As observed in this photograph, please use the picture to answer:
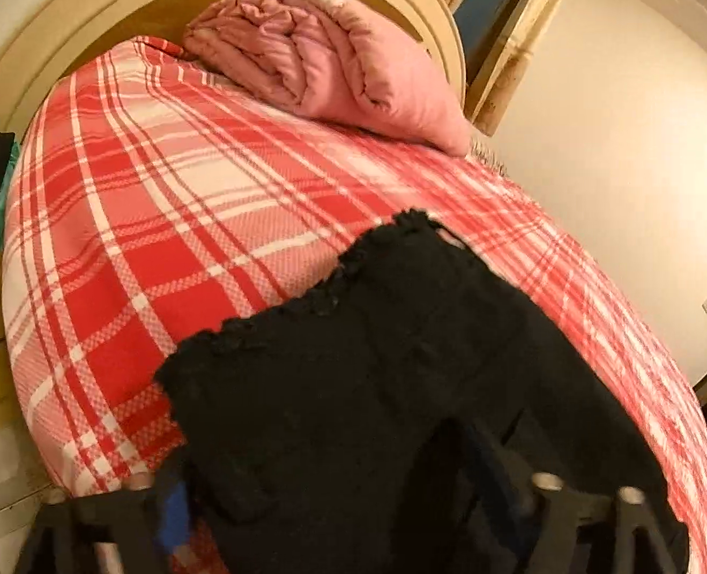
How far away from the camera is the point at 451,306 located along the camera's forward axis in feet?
0.42

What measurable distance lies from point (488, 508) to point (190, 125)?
1.133 ft

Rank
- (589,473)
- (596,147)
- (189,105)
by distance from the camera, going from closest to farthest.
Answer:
(589,473)
(189,105)
(596,147)

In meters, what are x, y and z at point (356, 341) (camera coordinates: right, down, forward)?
(0.001, 0.018, 0.110)

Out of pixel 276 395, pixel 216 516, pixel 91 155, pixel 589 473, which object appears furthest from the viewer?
pixel 91 155

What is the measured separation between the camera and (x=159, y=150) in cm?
21.2

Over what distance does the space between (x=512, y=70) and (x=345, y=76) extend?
63.20 inches

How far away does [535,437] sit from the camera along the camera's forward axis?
11.6 cm

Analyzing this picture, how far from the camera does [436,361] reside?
11.5 centimetres

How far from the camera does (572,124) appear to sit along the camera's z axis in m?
1.41

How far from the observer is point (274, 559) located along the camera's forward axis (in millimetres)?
58

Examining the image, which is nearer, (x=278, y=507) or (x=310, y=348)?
(x=278, y=507)

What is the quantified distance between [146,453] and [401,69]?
473 mm

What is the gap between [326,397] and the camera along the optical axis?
9.4cm

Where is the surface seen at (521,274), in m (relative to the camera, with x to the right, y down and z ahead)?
(0.186, -0.018, 0.331)

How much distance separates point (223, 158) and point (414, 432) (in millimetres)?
230

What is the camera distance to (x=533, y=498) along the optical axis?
0.06 meters

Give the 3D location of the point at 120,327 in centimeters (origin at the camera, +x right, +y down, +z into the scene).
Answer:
(-9.9, 1.4, 11.4)

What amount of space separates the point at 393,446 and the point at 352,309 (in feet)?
0.16

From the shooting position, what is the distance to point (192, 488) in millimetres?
71

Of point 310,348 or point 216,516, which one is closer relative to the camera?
point 216,516

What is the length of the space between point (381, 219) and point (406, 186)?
0.12 m

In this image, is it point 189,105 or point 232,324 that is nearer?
point 232,324
